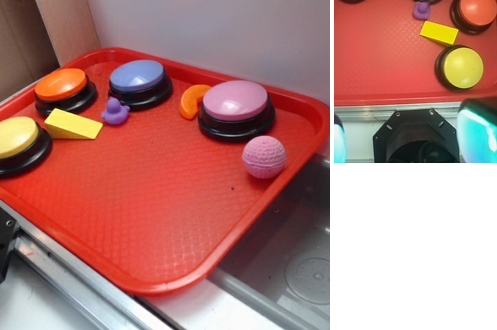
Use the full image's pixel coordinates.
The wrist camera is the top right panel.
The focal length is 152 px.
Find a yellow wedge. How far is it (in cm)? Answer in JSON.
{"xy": [439, 32], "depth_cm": 27.7}
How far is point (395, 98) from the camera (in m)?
0.28
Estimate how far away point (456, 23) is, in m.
0.28
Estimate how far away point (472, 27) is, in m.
0.27
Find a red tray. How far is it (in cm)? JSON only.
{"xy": [401, 89], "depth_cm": 28.6}
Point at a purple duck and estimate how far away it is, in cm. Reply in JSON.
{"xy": [421, 9], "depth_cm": 27.1}
